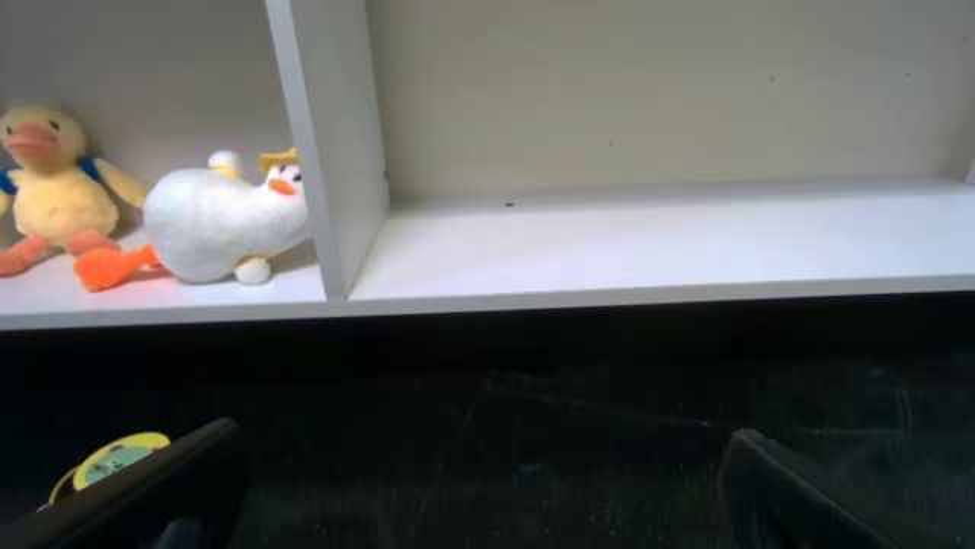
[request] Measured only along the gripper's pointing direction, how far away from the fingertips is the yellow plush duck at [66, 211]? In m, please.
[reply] 0.28
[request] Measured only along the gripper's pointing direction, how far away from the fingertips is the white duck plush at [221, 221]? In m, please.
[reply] 0.22
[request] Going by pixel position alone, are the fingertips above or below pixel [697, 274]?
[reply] Below.
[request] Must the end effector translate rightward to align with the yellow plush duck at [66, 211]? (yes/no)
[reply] No.
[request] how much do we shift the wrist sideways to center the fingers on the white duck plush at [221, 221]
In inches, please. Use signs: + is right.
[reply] -7
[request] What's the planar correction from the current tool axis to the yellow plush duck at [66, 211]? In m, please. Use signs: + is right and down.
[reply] -0.33, 0.06
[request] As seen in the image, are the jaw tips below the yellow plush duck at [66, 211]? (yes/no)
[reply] Yes.
